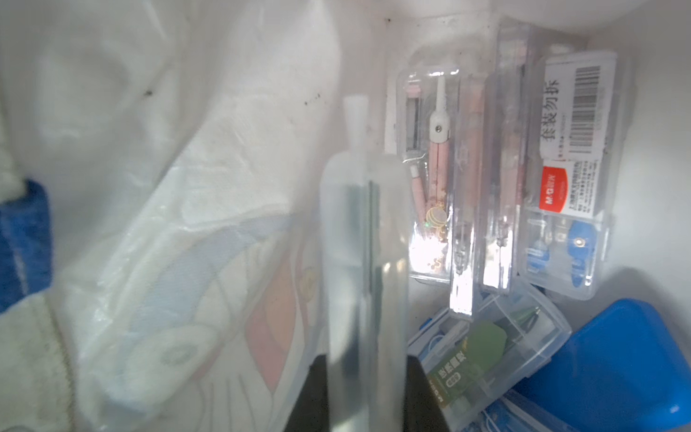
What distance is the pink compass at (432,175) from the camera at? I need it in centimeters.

Looks like 20.7 cm.

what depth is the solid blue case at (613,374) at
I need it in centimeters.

Maybe 16.0 cm.

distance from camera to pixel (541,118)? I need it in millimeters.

About 163 mm from the camera.

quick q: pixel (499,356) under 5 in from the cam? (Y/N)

N

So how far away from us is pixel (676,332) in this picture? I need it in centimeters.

Roughly 15.3 cm from the viewpoint.

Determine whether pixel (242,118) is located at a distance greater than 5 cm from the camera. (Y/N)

Y

